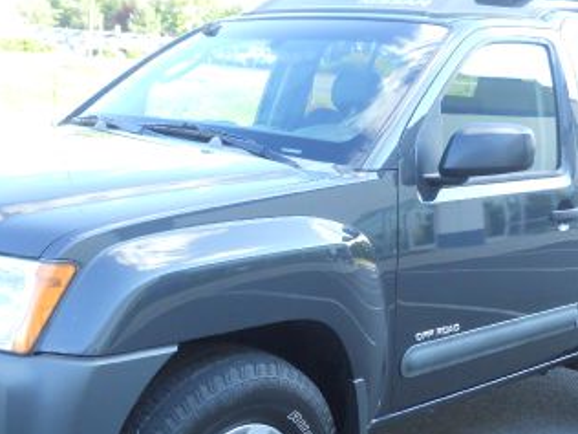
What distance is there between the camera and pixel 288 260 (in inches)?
116

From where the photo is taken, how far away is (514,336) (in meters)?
3.93

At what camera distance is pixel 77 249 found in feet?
8.36

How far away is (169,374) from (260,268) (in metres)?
0.38

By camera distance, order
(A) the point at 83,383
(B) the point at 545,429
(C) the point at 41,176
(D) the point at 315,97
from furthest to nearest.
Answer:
(B) the point at 545,429
(D) the point at 315,97
(C) the point at 41,176
(A) the point at 83,383

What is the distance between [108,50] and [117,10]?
33.5 m

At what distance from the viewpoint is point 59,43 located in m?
53.1

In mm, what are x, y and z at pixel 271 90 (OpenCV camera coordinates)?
(-64, -455, 3900)

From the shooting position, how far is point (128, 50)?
48.0 meters

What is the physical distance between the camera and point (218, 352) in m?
2.93

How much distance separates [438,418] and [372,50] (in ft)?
6.39

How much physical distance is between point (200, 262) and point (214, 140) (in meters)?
0.96

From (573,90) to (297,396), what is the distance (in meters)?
1.90

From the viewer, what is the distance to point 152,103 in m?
4.15

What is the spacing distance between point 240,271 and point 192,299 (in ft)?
0.58

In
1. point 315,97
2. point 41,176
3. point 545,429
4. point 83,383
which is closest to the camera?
point 83,383

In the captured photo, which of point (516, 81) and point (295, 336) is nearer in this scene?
point (295, 336)

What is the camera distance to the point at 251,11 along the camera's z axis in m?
4.55

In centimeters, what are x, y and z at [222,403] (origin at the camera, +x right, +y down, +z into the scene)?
(-18, 49, 279)

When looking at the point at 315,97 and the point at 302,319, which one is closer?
the point at 302,319

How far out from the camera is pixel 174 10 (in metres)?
78.4

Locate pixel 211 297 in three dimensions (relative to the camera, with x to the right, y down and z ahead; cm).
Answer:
(-20, 21, 276)
